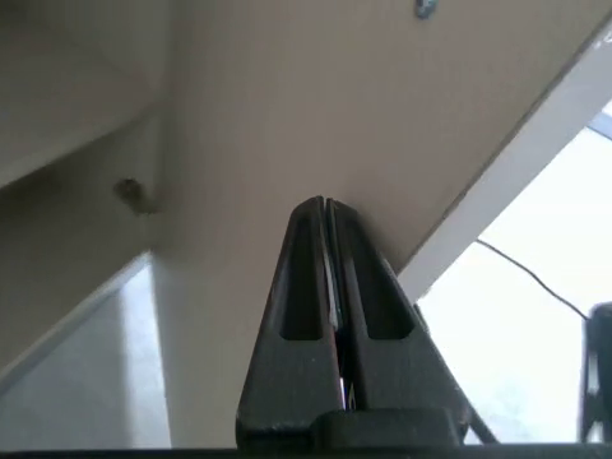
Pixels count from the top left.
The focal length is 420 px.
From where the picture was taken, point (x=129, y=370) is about 63.4 centimetres away.
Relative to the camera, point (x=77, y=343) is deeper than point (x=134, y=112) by 19.1 centimetres.
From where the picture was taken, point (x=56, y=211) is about 61.3 centimetres away.
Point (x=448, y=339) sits 91.9 centimetres from the camera.
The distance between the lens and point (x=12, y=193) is 61.1 centimetres.
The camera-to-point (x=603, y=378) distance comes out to 35.9 centimetres.
